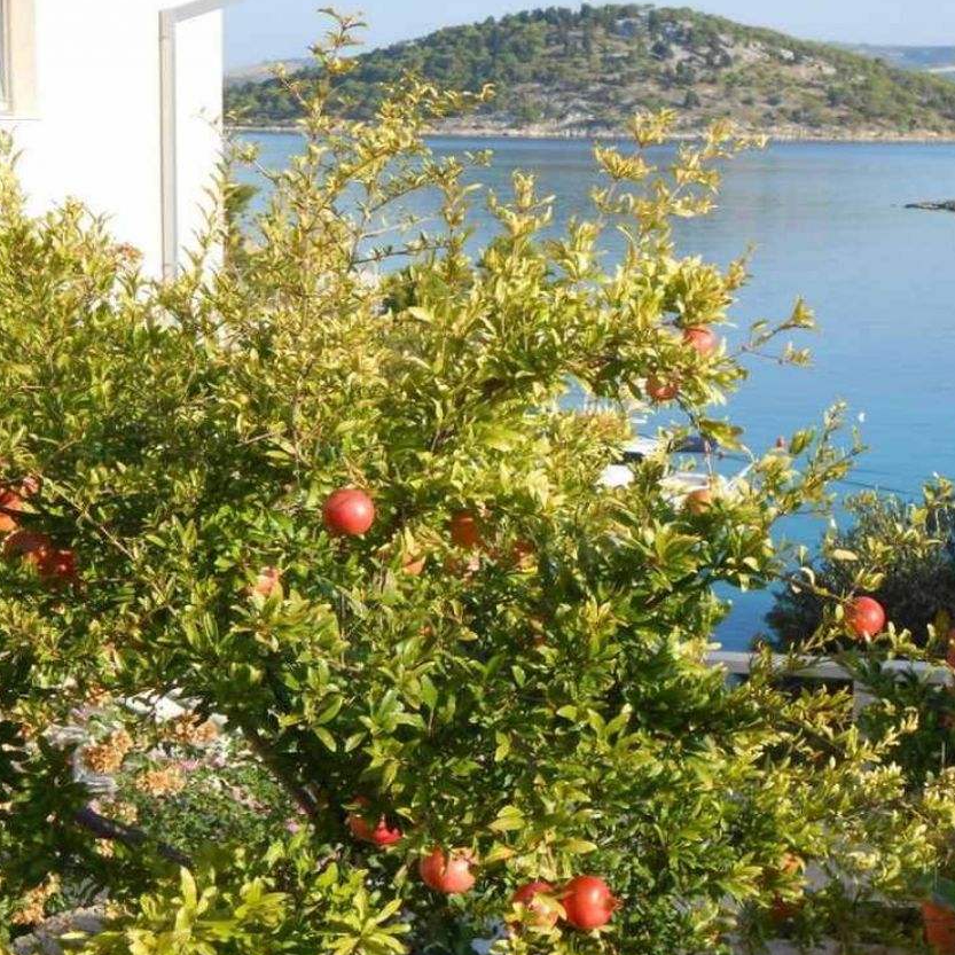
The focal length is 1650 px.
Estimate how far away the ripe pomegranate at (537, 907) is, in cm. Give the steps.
Edge pixels: (513, 904), (559, 904)
Real size: about 7.0 cm
Size in the image = 559 - 513 = 46 px
Depth = focal length * real size / size in the image = 1650 * 7.0 / 46 = 251.1 cm
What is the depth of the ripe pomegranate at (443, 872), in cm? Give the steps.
Edge pixels: (419, 872), (473, 872)
Real size: about 8.3 cm
Size in the image = 473 - 419 = 54 px
Depth = focal length * real size / size in the image = 1650 * 8.3 / 54 = 253.6 cm
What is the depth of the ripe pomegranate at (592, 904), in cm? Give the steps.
Edge pixels: (588, 875), (588, 932)
Real size: about 9.0 cm
Size in the image = 932 - 875 = 57 px
Depth = focal length * real size / size in the image = 1650 * 9.0 / 57 = 260.5 cm
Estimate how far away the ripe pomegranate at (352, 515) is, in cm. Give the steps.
Edge pixels: (322, 512), (376, 512)
Real size: about 8.2 cm
Size in the image = 376 - 322 = 54 px
Depth = focal length * real size / size in the image = 1650 * 8.2 / 54 = 250.6 cm
